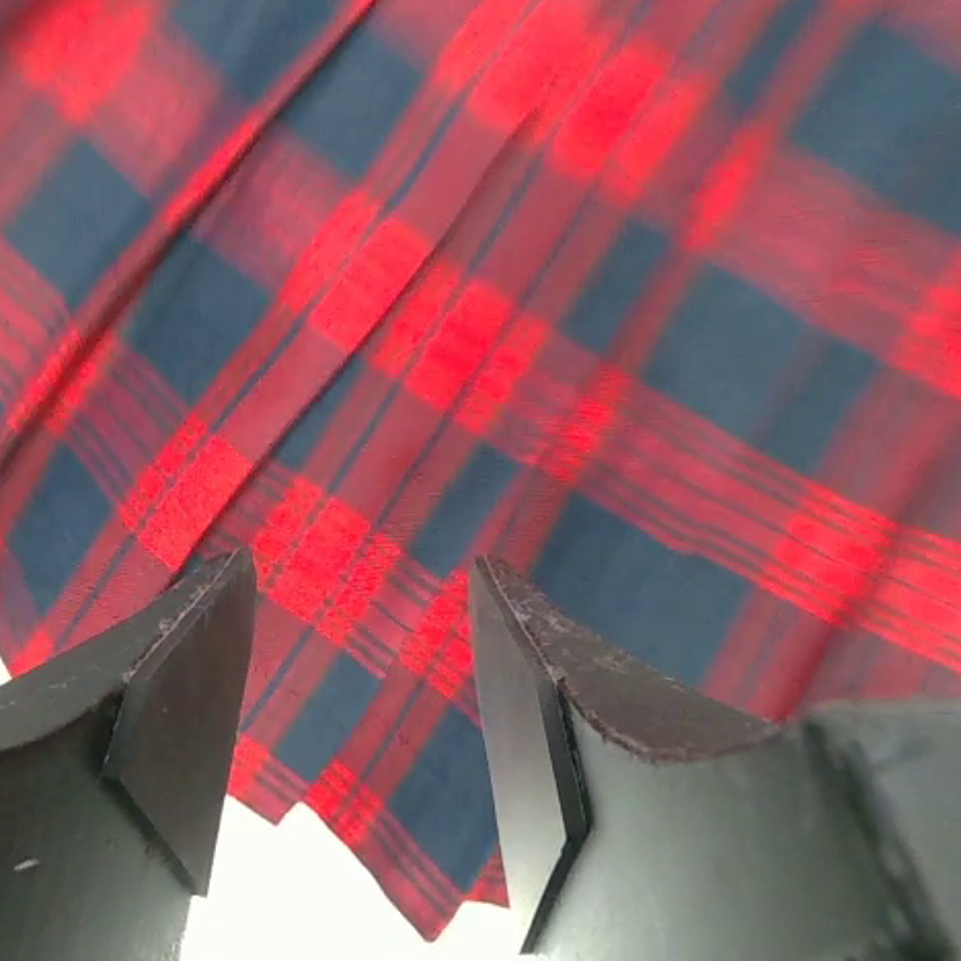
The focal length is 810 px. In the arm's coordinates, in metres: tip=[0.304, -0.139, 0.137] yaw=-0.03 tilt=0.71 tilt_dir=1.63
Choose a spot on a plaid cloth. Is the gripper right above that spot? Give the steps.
Plaid cloth: at (623, 284)
Where the gripper would land: (397, 469)
Offset right in the picture: about 0.067 m
Offset up in the picture: about 0.056 m
Picture right, in the arm's axes = (cos(yaw), sin(yaw)) = (cos(-0.03), sin(-0.03)) = (1.000, -0.030)
Picture up, in the arm's axes = (-sin(yaw), cos(yaw)) = (0.030, 1.000)
Move = offset right * picture right + offset up * picture up = 0.067 * (1.000, -0.030) + 0.056 * (0.030, 1.000) = (0.069, 0.054) m
Target = tip + move = (0.304, -0.139) + (0.069, 0.054) = (0.373, -0.085) m
Length of the move = sqrt(0.069^2 + 0.054^2) = 0.088 m
Lined up (within 0.02 m)? 0.088 >= 0.02, so no
